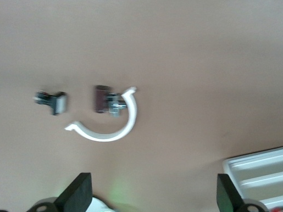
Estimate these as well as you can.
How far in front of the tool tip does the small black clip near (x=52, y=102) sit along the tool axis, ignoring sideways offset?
About 32.3 centimetres.
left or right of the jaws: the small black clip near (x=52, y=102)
Left.
